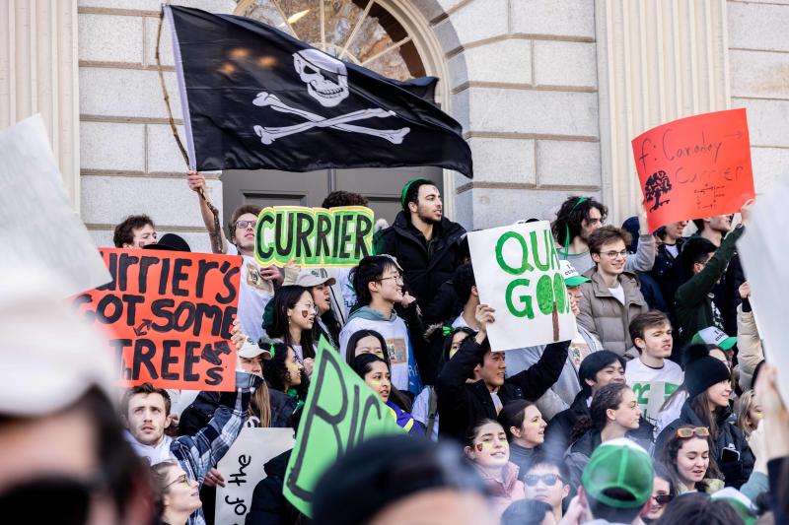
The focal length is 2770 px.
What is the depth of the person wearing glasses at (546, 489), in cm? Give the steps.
Edges: (556, 459), (556, 521)
True span ≈ 28.1 cm
Span in the image = 521 - 459 = 62 px
Distance = focal length · true span / span in the image = 2770 · 28.1 / 62 = 1255.4 cm
